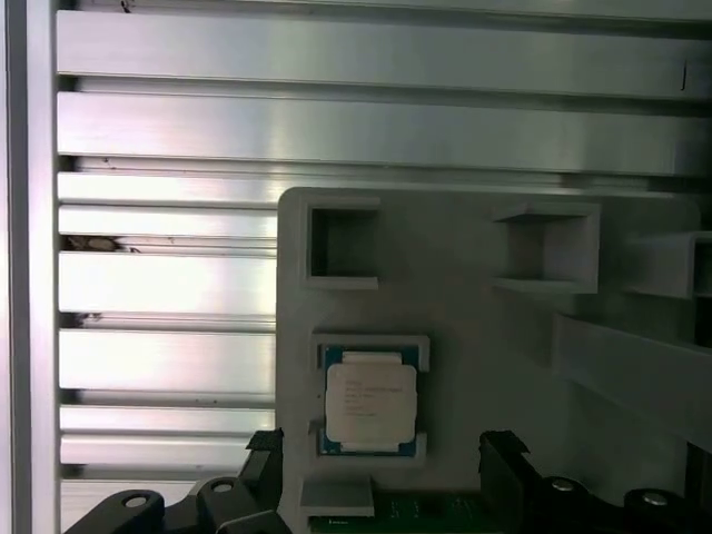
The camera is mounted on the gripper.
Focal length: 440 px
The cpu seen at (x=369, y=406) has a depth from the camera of 209mm.
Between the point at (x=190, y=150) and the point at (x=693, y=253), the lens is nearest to the point at (x=693, y=253).
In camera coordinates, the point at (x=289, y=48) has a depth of 220mm.
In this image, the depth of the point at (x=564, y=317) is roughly 219mm.
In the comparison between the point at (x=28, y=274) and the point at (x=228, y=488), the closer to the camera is the point at (x=228, y=488).
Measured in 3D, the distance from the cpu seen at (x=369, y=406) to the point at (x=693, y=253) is 157mm.
